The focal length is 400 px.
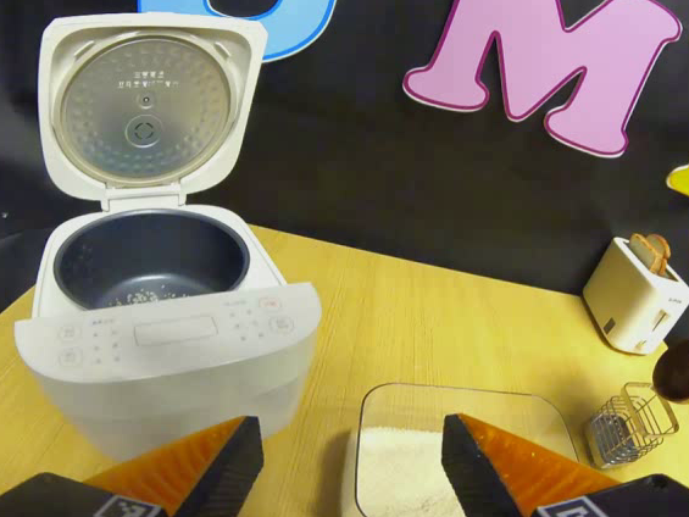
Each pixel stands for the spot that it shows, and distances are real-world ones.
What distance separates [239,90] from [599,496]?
0.469m

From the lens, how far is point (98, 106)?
1.053ft

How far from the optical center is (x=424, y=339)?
557mm

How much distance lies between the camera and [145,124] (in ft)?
1.210

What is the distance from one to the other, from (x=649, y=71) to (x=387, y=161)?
431 mm

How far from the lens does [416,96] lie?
471mm

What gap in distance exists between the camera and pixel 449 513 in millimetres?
288

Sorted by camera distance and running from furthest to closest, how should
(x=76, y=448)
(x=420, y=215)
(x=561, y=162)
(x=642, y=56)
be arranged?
1. (x=420, y=215)
2. (x=561, y=162)
3. (x=642, y=56)
4. (x=76, y=448)

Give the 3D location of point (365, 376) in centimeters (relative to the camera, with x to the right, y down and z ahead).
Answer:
(2.5, 16.8, 47.1)

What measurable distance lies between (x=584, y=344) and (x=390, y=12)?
2.222ft

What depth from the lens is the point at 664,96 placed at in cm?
37.4

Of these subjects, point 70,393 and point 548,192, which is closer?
point 70,393

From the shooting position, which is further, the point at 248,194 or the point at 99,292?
the point at 248,194

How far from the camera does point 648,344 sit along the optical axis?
0.555 meters

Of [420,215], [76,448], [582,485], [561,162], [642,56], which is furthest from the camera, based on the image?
[420,215]

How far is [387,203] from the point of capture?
2.041 ft

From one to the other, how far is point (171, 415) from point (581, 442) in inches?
19.20

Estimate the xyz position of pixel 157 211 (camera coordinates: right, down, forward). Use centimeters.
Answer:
(-22.4, -6.2, 42.8)

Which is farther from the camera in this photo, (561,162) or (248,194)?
(248,194)

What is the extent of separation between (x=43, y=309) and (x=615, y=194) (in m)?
0.774

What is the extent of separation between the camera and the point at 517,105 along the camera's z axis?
1.486 feet

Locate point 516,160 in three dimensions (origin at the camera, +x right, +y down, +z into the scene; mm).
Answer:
(253, -164, 521)

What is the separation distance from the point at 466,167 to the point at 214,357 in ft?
1.546
